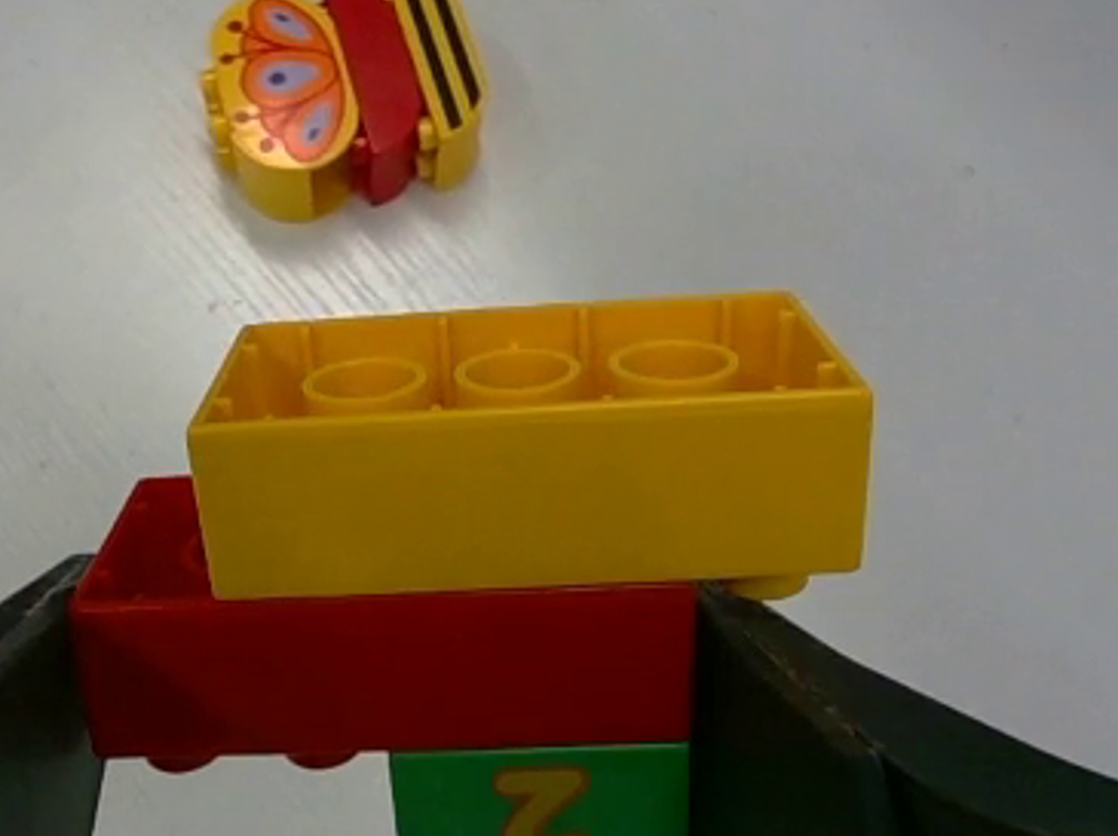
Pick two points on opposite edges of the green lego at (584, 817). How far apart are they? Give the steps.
Real size ~ 3.0 cm
Opposite edges: (397, 822), (688, 815)
Size in pixels = sqrt((688 - 397)**2 + (822 - 815)**2) = 291 px
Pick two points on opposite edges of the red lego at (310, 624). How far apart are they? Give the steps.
Real size ~ 6.3 cm
Opposite edges: (71, 624), (693, 624)
Size in pixels = 693 - 71 = 622 px
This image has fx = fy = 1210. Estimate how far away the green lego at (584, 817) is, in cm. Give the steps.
Depth = focal length * real size / size in pixels = 1210 * 3.0 / 291 = 12.5 cm
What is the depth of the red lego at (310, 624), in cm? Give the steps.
Depth = focal length * real size / size in pixels = 1210 * 6.3 / 622 = 12.3 cm
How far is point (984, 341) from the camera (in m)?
0.36
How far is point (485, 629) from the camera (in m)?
0.12
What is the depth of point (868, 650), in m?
0.33
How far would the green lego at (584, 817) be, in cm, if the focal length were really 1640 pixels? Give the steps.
Depth = focal length * real size / size in pixels = 1640 * 3.0 / 291 = 16.9 cm
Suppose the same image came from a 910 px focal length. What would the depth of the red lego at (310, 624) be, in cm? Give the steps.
Depth = focal length * real size / size in pixels = 910 * 6.3 / 622 = 9.2 cm
